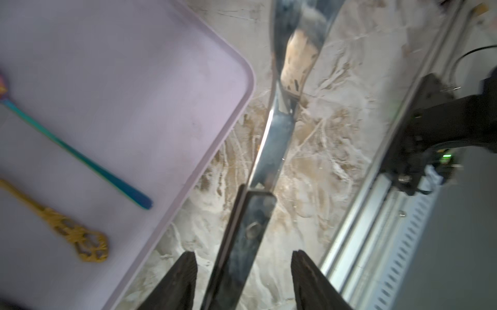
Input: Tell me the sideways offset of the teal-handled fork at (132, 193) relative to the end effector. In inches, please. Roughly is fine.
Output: Left by 4 in
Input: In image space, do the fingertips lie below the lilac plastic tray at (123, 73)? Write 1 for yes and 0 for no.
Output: 1
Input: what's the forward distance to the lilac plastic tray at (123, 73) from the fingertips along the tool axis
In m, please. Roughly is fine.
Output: About 0.14 m
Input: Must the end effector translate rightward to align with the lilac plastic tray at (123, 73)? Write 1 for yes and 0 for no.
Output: 0
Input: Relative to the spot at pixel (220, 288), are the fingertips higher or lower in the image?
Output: Higher
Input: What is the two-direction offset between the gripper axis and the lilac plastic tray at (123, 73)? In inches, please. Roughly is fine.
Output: Left by 5 in, up by 3 in
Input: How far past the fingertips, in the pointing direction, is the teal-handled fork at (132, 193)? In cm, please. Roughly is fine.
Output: About 8 cm
